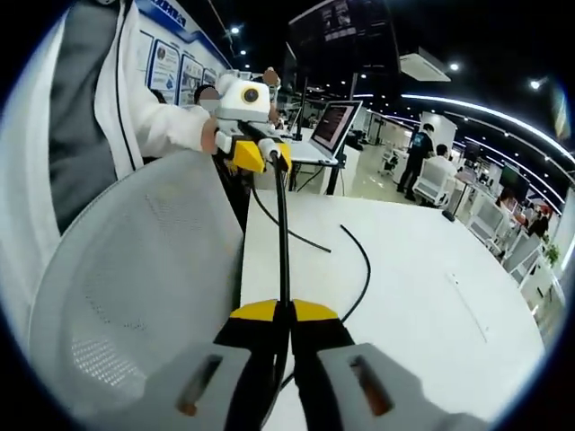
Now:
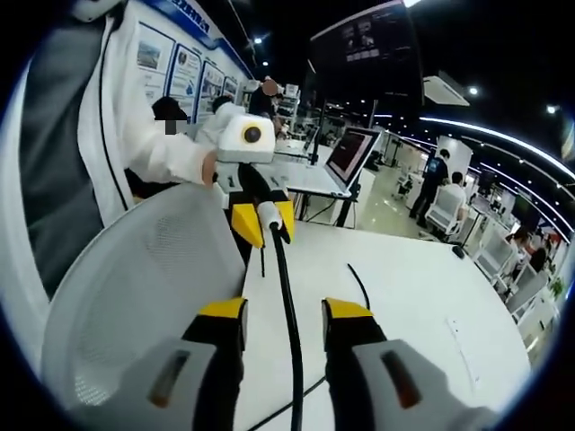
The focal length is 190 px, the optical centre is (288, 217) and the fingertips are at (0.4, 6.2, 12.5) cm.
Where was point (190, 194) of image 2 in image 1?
[189, 160]
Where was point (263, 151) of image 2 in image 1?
[260, 111]
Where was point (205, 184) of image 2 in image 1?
[203, 150]
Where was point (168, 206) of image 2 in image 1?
[170, 170]
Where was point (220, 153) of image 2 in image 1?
[221, 111]
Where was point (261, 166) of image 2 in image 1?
[258, 124]
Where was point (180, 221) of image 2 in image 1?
[180, 185]
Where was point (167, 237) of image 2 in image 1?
[169, 200]
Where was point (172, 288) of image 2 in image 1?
[176, 249]
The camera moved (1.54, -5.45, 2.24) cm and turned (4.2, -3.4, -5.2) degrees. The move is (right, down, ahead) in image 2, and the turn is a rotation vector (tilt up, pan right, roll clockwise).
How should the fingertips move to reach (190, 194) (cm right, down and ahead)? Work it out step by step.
In image 1: (189, 160)
Lens distortion: too large to triangulate
Depth ≈ 29.1 cm
Right of the camera ≈ -16.5 cm
Down from the camera ≈ -3.9 cm
Offset = (right, down, depth) - fingertips = (-16.5, -3.9, 29.1) - (0.4, 6.2, 12.5) = (-16.9, -10.1, 16.6) cm
Between the fingers? no
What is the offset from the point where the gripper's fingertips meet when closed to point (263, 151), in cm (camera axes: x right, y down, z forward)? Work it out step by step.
In image 1: (260, 111)
Lens distortion: too large to triangulate
Depth ≈ 23.7 cm
Right of the camera ≈ -3.2 cm
Down from the camera ≈ -8.7 cm
Offset = (right, down, depth) - fingertips = (-3.2, -8.7, 23.7) - (0.4, 6.2, 12.5) = (-3.6, -14.9, 11.2) cm
Between the fingers? no
